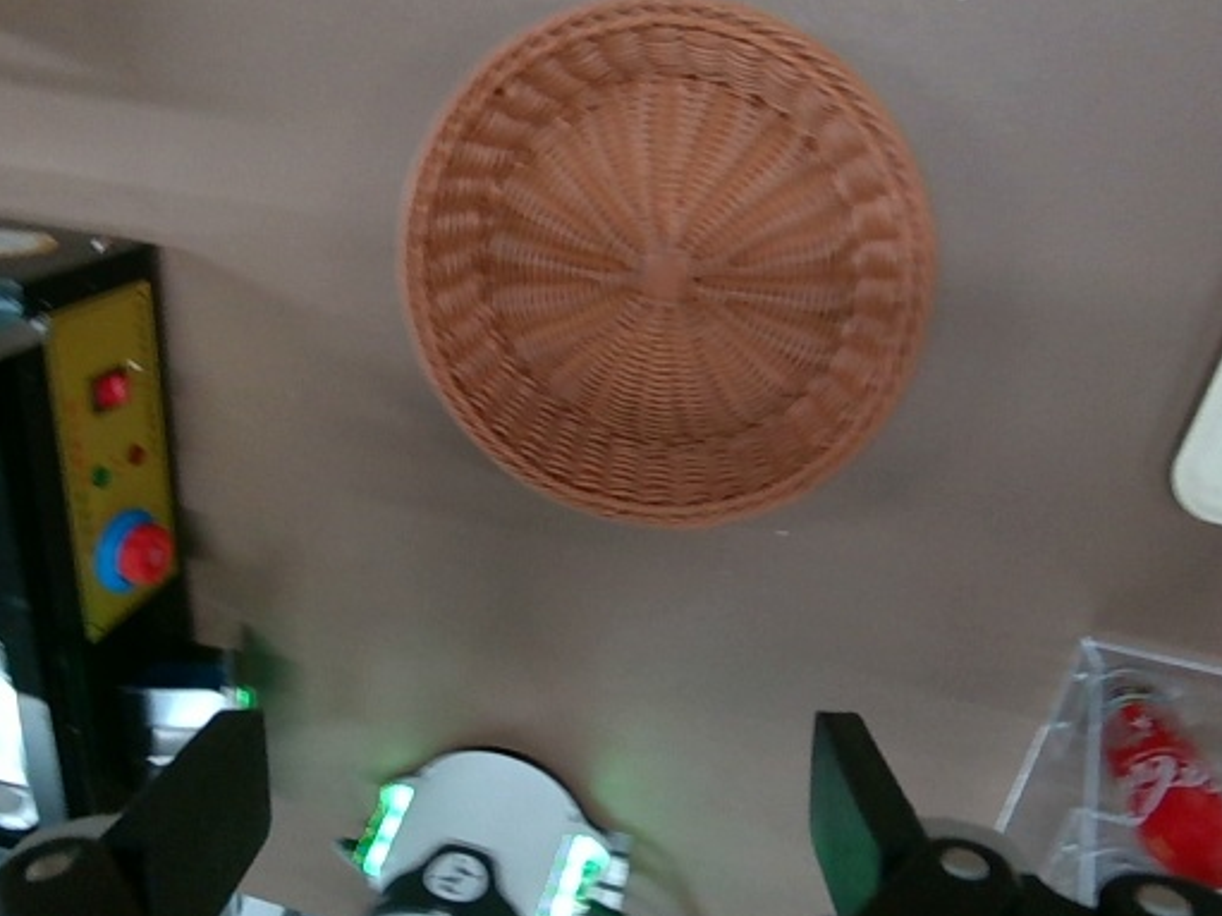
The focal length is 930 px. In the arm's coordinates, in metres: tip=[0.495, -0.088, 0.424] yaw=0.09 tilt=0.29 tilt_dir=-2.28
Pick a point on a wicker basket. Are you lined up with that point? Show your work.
Wicker basket: at (670, 247)
Spot straight below the gripper: (737, 271)
Error right in the image ≈ -0.039 m
Error up in the image ≈ 0.013 m
Image right, in the arm's axes = (cos(yaw), sin(yaw)) = (cos(0.09), sin(0.09)) = (0.996, 0.090)
Image up, in the arm's axes = (-sin(yaw), cos(yaw)) = (-0.090, 0.996)
Move = error right × image right + error up × image up = -0.039 × (0.996, 0.090) + 0.013 × (-0.090, 0.996) = (-0.040, 0.009) m
Goal = tip + move = (0.495, -0.088) + (-0.040, 0.009) = (0.455, -0.079) m
Distance to move = √((-0.040)² + 0.009²) = 0.041 m
Lined up (within 0.02 m)? 0.041 ≥ 0.02, so no
